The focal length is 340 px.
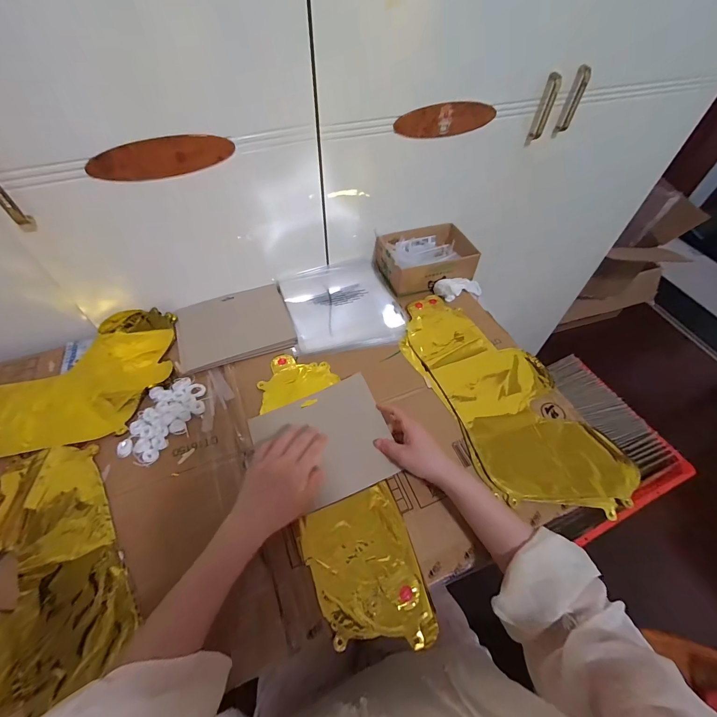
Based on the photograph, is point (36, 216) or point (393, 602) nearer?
point (393, 602)

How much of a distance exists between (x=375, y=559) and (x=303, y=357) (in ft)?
1.11

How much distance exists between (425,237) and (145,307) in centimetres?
59.6

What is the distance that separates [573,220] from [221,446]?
1294 millimetres

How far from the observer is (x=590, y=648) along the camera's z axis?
11.70 inches

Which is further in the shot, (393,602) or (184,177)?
(184,177)

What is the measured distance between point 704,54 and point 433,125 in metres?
0.70

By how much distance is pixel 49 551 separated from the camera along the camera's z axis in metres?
0.42

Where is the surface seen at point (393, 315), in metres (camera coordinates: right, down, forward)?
(0.068, -0.084, 0.664)

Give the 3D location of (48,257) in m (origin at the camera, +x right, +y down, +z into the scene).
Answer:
(-0.473, -0.154, 0.519)

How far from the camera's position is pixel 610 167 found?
3.288 ft

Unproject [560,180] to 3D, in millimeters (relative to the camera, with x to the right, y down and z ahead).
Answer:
(666, -588, 1122)

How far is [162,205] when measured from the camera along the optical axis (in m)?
0.57

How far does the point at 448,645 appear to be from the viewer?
471 mm

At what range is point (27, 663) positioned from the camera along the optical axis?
36.1 cm

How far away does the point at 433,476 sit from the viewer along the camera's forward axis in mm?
435

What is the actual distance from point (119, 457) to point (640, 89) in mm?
1447

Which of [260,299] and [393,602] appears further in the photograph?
[260,299]

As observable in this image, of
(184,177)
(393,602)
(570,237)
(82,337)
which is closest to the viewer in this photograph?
(393,602)

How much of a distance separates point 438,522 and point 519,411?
225mm

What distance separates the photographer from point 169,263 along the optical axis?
2.028 feet

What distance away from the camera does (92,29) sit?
474 mm

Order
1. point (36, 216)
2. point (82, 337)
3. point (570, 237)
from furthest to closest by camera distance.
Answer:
1. point (570, 237)
2. point (82, 337)
3. point (36, 216)
